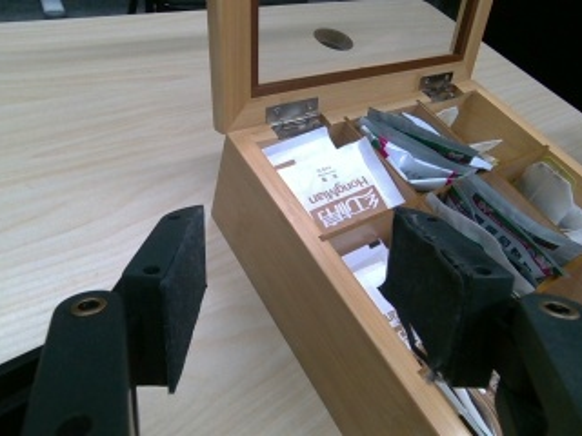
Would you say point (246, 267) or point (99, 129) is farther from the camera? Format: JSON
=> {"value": "point (99, 129)"}
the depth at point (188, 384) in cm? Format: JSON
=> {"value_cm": 20.0}
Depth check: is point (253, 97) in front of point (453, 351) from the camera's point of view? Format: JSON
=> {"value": false}
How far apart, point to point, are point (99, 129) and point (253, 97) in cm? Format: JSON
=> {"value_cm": 14.6}
